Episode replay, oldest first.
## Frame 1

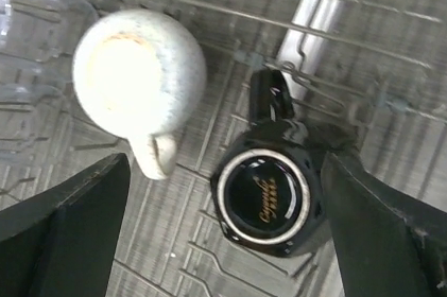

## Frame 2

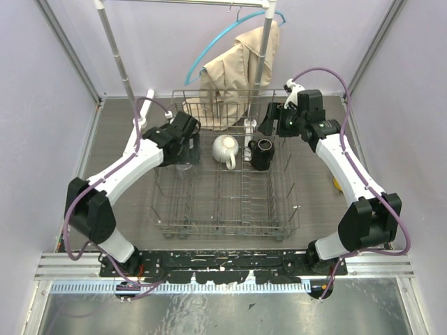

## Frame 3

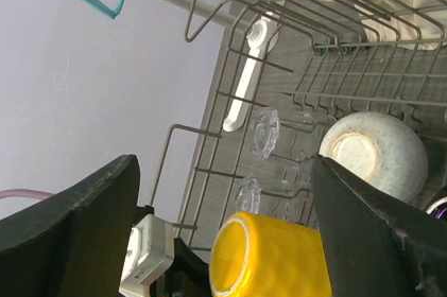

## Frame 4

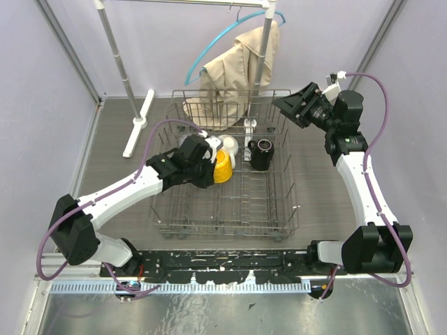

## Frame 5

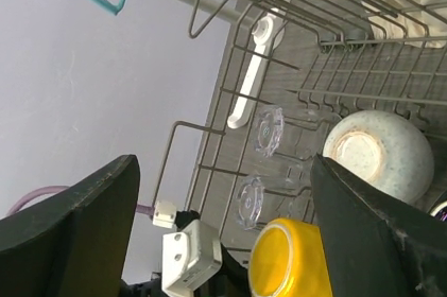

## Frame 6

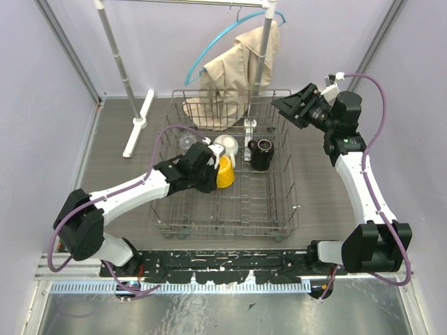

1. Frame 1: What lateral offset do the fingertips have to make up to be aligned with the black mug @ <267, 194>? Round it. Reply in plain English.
2 centimetres right or so.
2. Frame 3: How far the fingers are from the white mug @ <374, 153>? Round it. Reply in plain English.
Around 25 centimetres to the white mug @ <374, 153>.
